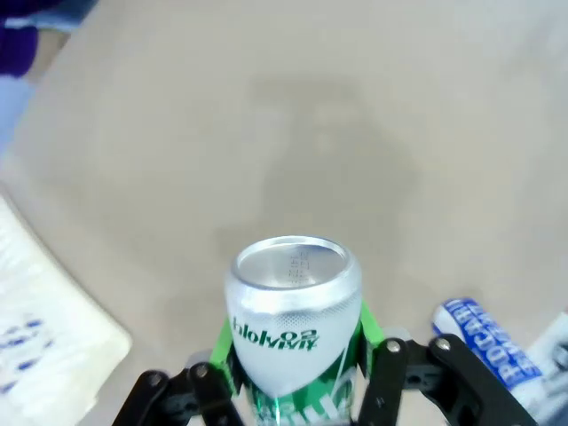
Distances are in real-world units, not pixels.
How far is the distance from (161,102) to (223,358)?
21.5 centimetres

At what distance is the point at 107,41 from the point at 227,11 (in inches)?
4.45

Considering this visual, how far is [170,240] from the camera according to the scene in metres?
0.27

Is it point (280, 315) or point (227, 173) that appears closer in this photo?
point (280, 315)

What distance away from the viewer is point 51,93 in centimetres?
23.0

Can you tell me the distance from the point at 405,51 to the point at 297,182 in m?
0.14

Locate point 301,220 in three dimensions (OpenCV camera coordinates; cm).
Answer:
(0.9, -0.8, 26.1)

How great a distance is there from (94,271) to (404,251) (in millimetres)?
295

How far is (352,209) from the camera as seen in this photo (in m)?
0.26

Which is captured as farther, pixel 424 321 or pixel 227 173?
pixel 424 321

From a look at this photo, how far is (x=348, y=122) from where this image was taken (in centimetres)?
23.9

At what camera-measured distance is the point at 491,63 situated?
0.22 meters

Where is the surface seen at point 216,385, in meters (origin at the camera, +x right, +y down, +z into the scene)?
(-0.023, 0.049, 0.091)

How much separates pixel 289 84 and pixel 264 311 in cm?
19.3

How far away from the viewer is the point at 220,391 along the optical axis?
8.9 centimetres

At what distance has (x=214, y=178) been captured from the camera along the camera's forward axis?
9.96 inches

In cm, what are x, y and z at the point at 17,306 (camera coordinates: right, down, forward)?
(-23.9, 6.7, 20.2)

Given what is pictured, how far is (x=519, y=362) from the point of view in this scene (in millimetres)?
171

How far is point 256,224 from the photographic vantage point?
26.3 cm

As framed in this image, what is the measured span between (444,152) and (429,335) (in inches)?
6.99
